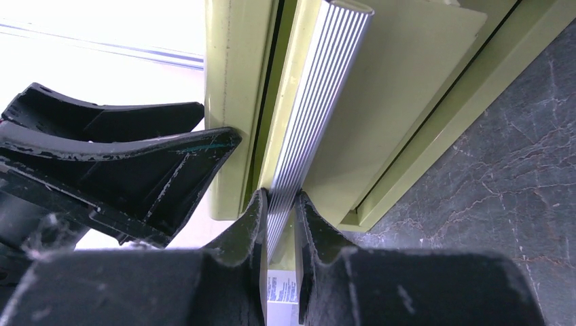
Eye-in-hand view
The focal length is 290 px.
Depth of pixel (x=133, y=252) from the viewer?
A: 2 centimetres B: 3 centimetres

B

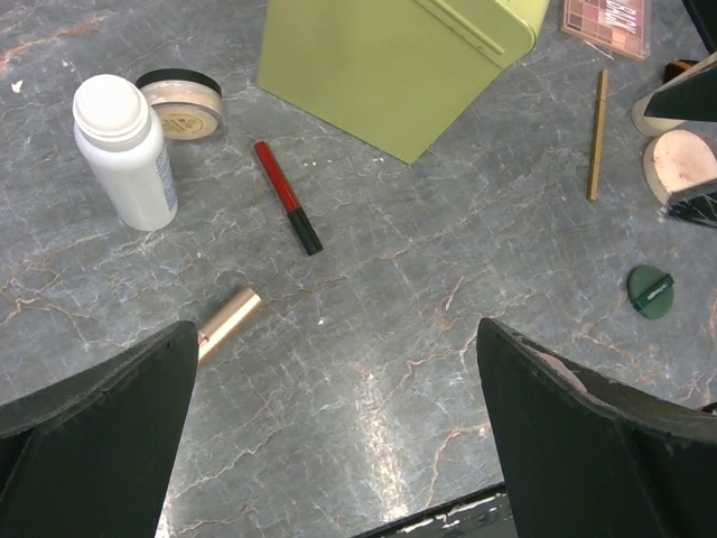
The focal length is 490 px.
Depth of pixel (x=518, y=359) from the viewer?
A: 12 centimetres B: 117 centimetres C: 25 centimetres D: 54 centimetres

A

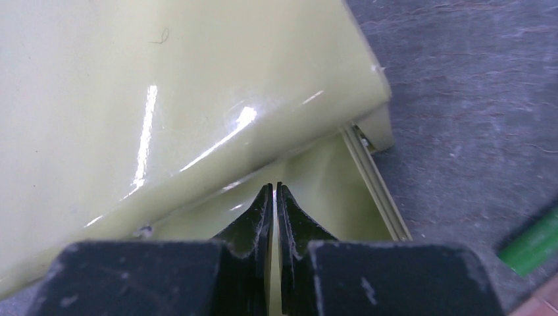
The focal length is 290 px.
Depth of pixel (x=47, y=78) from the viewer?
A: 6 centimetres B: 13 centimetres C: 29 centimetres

B

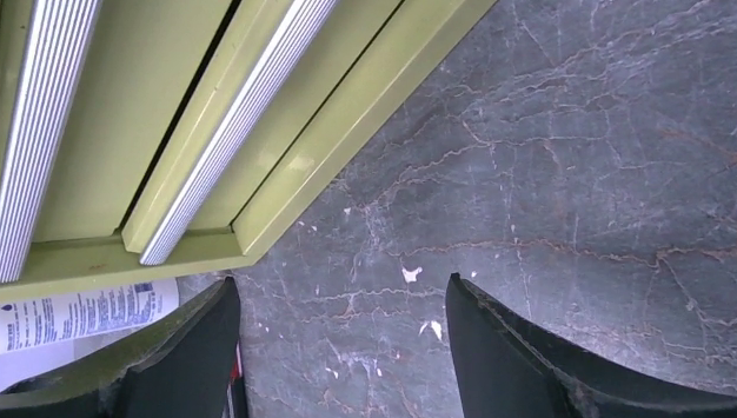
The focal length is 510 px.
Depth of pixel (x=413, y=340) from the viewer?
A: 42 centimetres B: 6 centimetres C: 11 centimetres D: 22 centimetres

D

